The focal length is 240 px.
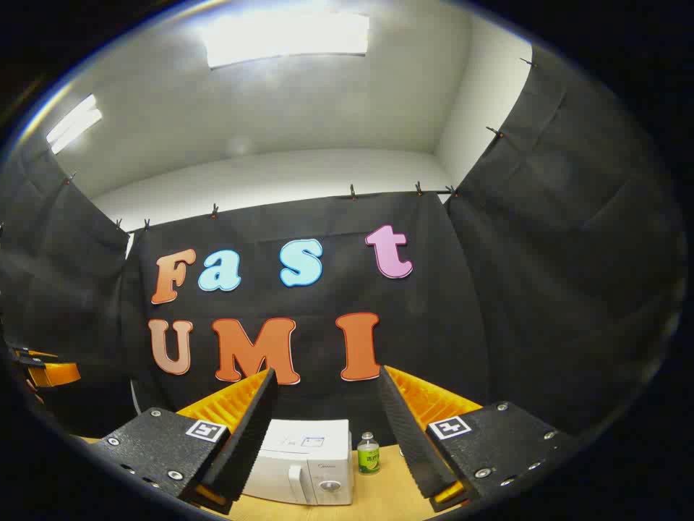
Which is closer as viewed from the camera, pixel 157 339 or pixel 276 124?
pixel 157 339

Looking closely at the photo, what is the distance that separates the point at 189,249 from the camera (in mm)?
951

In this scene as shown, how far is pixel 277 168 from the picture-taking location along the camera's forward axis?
1877 millimetres

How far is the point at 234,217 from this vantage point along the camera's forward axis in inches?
41.30

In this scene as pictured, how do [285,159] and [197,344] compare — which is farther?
[285,159]

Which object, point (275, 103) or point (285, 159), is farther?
point (285, 159)

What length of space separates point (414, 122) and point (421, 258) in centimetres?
179.4

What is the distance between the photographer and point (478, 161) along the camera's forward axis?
0.92 metres

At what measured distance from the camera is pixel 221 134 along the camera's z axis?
1621 mm

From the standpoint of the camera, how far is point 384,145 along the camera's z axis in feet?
7.00

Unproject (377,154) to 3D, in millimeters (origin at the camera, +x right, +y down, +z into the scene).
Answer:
(321, -1198, 2068)

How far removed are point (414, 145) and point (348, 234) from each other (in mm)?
1860

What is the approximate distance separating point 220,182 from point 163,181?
82.6 centimetres

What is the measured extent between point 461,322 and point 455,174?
1711 mm

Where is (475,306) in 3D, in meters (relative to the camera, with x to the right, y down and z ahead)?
(0.539, 0.210, 0.836)

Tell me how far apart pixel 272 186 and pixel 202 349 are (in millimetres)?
1527

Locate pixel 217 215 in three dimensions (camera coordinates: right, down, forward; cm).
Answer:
(-67.5, -27.8, 105.6)

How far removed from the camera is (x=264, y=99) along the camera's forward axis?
1.38 metres

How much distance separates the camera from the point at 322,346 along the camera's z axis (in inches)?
30.58

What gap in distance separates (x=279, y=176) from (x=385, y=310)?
5.287 ft

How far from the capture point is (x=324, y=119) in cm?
173.4
